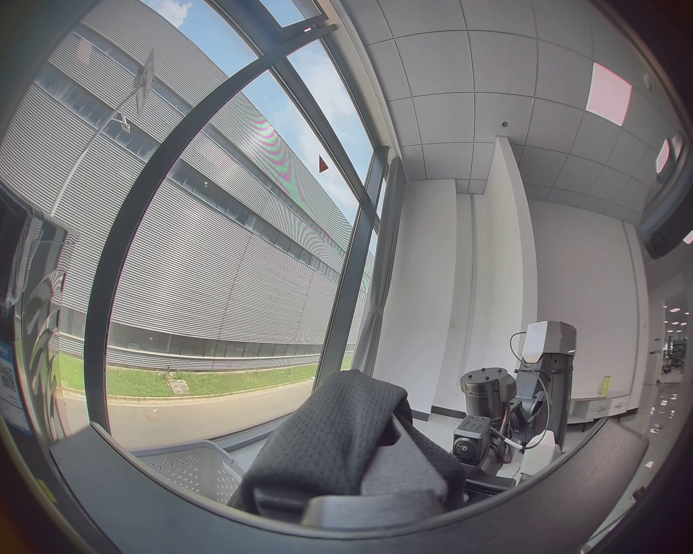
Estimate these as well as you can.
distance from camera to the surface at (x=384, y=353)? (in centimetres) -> Maybe 170.1 centimetres.
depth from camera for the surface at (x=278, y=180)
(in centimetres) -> Around 84.7 centimetres.
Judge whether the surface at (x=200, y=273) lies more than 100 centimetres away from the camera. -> no
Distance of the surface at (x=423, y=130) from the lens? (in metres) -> Maybe 1.636 metres.
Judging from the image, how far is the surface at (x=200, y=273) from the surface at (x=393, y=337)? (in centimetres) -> Around 162.2 centimetres, point to point.
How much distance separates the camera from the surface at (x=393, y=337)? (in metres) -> The camera is 1.729 metres from the surface at (x=393, y=337).
